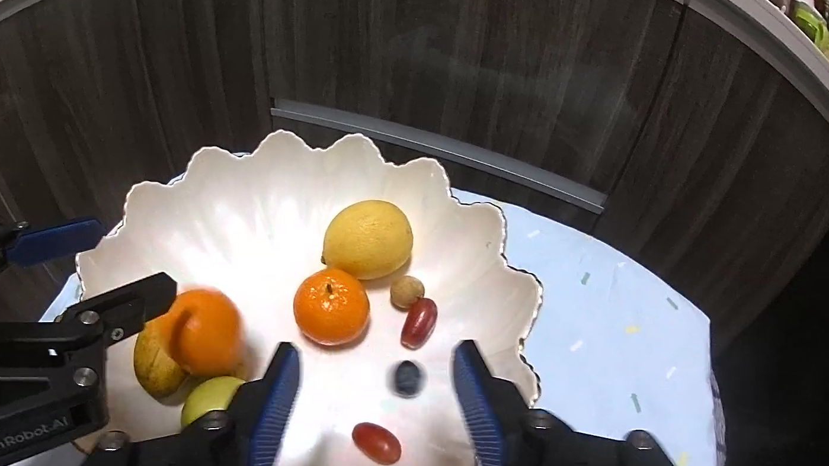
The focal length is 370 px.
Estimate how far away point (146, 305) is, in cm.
12.3
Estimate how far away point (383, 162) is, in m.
0.275
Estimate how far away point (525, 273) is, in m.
0.197
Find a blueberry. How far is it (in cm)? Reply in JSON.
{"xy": [407, 376], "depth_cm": 21.0}
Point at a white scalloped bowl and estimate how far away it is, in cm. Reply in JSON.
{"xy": [243, 223], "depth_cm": 27.6}
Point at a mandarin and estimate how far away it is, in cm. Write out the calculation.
Position in the image: (332, 306)
Edge pixels: (318, 272), (344, 343)
Apparent size = √((344 − 318)² + (343 − 272)²) = 76 px
True size ≈ 4.6 cm
Depth = focal length × true size / apparent size = 370 × 4.6 / 76 = 22.4 cm
